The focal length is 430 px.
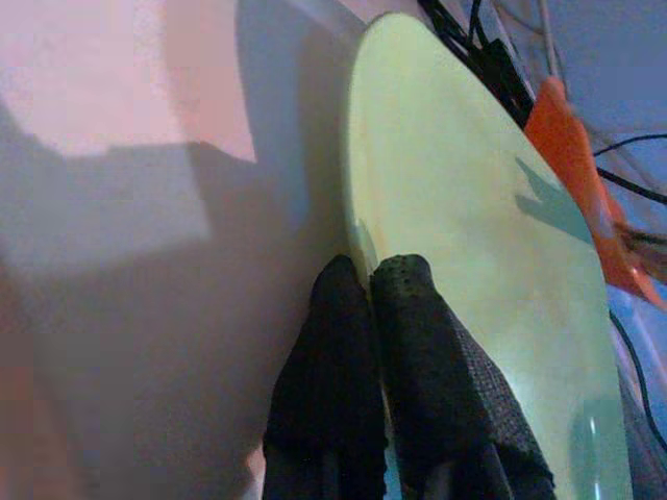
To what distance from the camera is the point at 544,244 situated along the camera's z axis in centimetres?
22.2

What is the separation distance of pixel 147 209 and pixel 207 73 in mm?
42

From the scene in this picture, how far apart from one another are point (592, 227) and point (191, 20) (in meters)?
0.242

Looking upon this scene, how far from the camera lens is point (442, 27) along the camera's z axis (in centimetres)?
33.7

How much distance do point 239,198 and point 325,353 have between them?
4.7 cm

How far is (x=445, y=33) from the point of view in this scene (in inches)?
13.39

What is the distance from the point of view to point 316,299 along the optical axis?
3.05 inches

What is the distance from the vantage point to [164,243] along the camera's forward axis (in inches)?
3.16

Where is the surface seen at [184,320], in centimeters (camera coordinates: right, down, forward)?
(-2.7, 1.3, 7.8)

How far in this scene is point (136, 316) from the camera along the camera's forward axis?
7.2 cm

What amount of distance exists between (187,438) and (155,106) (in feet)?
0.216

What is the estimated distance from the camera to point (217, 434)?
7.4cm

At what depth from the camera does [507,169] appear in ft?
0.688

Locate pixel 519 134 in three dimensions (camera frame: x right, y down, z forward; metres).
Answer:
(0.097, -0.061, 0.218)

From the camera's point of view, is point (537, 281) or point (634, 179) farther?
point (634, 179)

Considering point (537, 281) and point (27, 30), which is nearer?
point (27, 30)

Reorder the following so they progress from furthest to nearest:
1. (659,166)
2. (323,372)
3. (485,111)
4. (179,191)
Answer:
(659,166) > (485,111) > (179,191) > (323,372)

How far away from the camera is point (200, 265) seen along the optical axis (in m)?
0.084

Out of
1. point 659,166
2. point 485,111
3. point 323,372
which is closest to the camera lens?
point 323,372

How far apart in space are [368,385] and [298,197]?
6.2cm

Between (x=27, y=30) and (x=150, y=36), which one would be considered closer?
(x=27, y=30)

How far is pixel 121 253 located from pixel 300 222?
0.151 ft

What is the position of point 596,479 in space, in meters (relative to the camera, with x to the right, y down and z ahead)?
(0.117, 0.101, 0.185)
